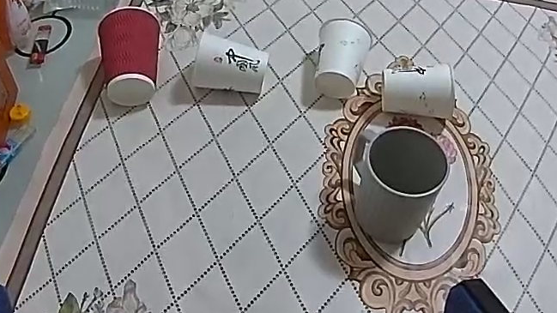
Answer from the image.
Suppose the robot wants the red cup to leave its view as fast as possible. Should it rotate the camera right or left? right
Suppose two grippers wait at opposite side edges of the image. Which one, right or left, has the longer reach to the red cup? right
